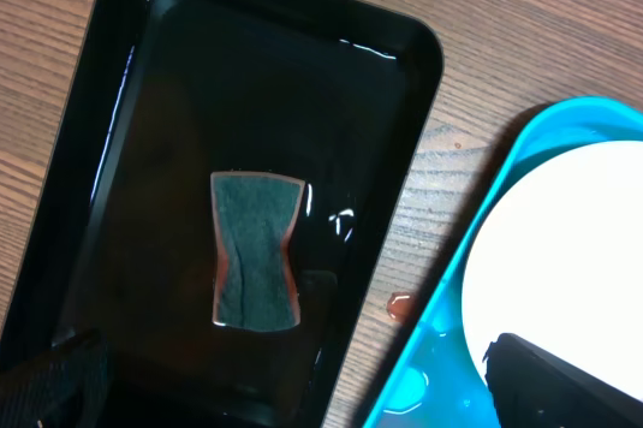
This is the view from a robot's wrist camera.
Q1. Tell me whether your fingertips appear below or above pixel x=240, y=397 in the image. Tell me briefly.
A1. The fingertips appear above pixel x=240, y=397 in the image.

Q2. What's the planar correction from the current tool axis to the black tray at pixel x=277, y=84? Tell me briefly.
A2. Move 1.5 cm to the left and 3.6 cm up.

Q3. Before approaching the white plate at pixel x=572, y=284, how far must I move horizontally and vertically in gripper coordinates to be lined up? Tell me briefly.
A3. It's 17.6 cm to the right and 8.0 cm down.

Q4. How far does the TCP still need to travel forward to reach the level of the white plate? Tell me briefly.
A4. 13.4 cm or so.

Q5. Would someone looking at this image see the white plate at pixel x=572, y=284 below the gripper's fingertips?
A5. No.

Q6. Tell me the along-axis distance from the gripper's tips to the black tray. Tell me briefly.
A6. 18.5 cm or so.

